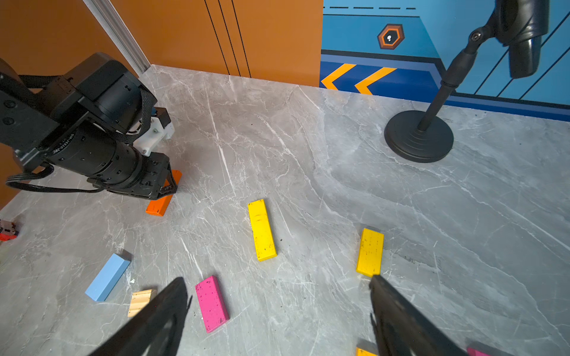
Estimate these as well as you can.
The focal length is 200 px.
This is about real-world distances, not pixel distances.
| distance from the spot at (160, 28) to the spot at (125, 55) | 7.1 inches. |
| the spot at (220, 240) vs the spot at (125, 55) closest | The spot at (220, 240). |
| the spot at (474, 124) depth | 15.5 inches. |
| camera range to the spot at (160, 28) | 22.2 inches. |
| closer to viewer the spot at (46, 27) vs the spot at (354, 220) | The spot at (354, 220). |
